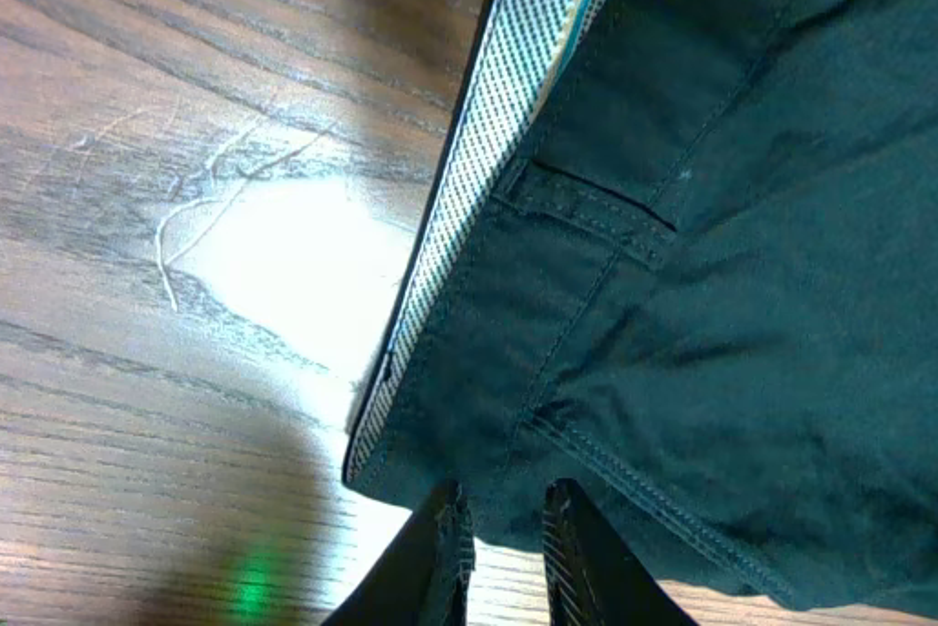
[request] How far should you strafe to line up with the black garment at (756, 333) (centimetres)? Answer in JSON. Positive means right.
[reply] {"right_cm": 7.8}
